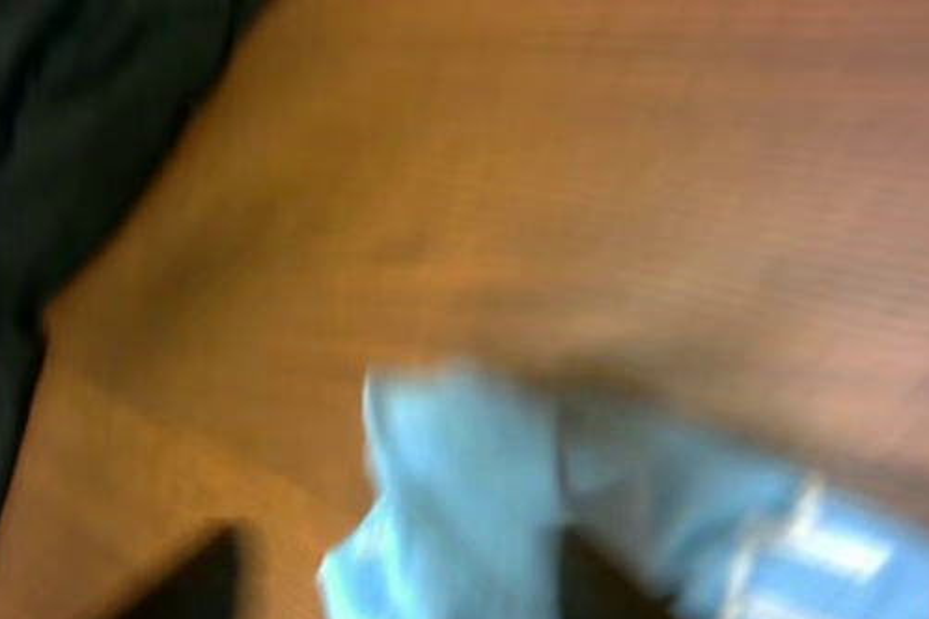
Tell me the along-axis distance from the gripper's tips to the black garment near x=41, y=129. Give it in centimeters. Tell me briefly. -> Still 30.0 cm.
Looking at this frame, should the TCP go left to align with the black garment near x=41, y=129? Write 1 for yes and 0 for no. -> 1
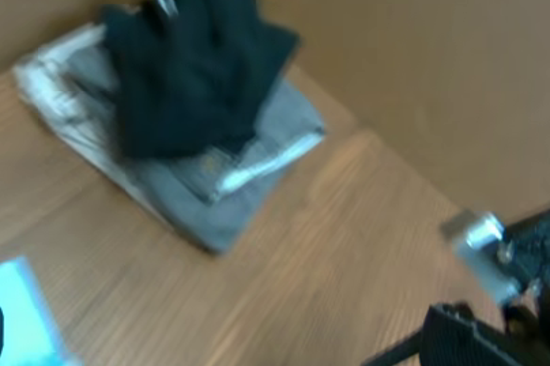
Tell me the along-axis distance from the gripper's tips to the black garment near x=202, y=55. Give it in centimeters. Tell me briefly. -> Still 39.1 cm.
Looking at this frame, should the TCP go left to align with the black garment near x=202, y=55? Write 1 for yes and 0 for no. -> 1
